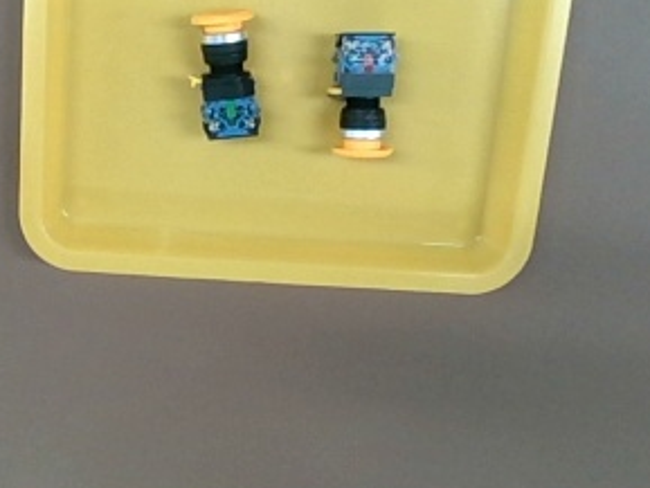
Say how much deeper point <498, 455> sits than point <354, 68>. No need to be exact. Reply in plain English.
Approximately 119 mm.
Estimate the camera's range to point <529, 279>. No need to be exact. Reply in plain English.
About 629 mm from the camera.
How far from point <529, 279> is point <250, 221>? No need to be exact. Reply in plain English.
That's roughly 197 mm.
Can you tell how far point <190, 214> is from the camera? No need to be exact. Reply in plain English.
Roughly 580 mm from the viewpoint.
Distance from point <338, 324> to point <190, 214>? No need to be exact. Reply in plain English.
It's about 129 mm.
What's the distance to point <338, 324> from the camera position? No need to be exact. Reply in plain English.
Roughly 616 mm from the viewpoint.
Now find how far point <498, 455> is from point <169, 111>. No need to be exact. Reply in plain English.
Around 343 mm, point to point.
